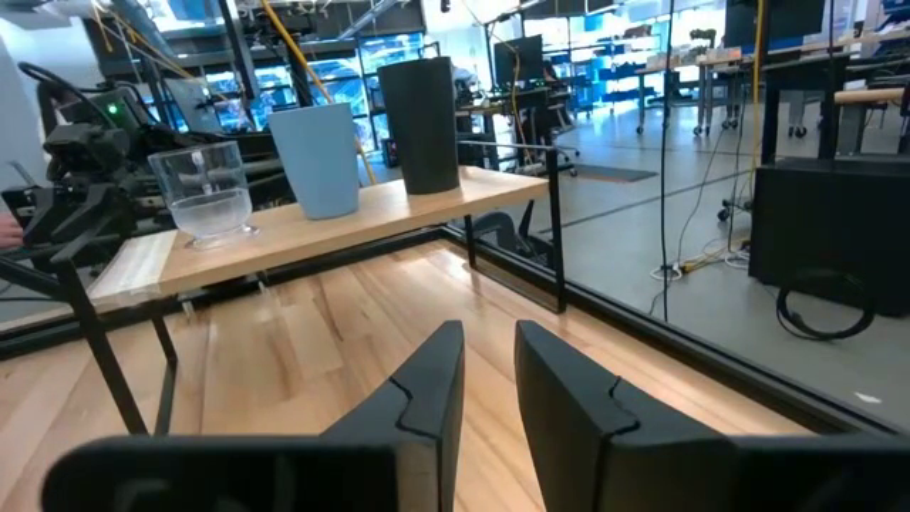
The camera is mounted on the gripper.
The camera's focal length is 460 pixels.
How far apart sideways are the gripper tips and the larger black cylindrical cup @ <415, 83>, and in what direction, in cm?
Maybe 5 cm to the left.
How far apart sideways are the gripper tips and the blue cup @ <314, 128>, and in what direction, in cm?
Maybe 13 cm to the left.
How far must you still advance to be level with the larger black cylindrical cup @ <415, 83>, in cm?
Around 38 cm forward.
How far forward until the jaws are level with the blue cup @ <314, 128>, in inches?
Approximately 13 in.
